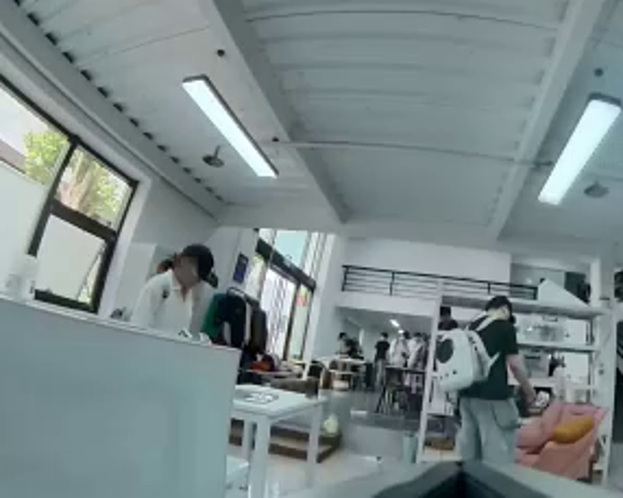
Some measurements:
pixel (205,355) depth (from camera): 0.4m.
depth diff pixel (388,279) - pixel (510,201): 2.3m.
estimated depth of pixel (295,209): 4.5m.
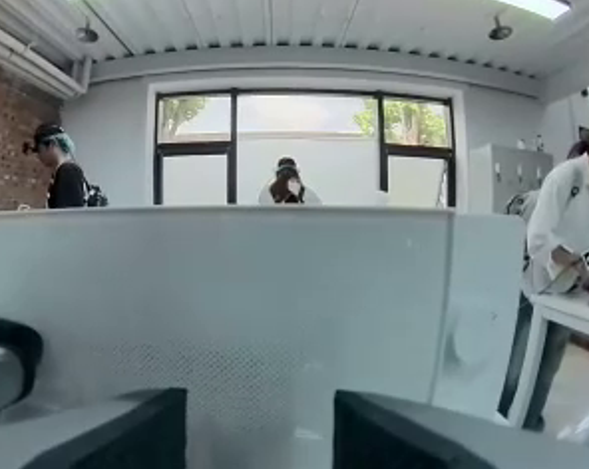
pixel (357,144) depth (from camera): 3.3m.
depth diff pixel (367,108) - pixel (502,36): 1.4m.
estimated depth of pixel (422,96): 3.3m.
